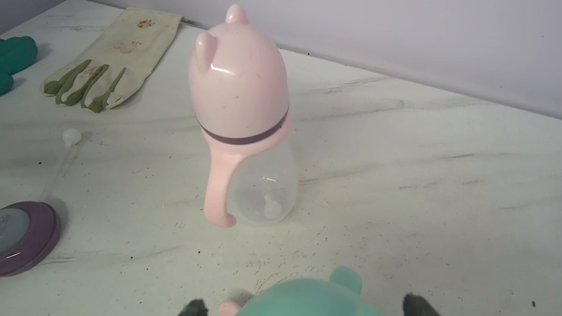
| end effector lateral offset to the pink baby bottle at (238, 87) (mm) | left 40 |
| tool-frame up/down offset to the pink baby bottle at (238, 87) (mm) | up 43 |
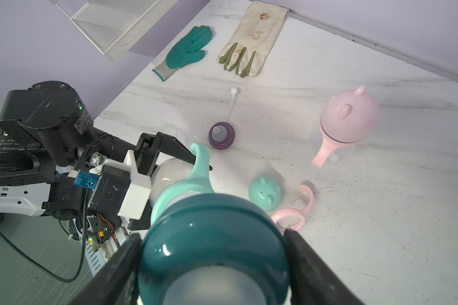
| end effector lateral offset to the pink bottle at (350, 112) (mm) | right 185 |
